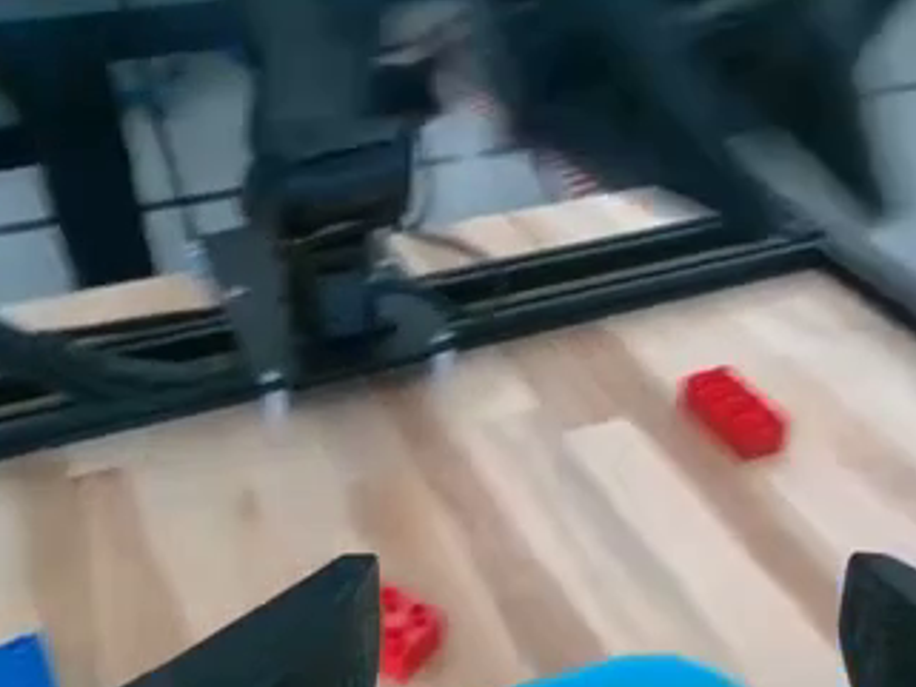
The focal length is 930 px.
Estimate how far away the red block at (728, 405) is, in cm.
55.0
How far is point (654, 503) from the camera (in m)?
0.495
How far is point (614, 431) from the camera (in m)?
0.543
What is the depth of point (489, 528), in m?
0.479
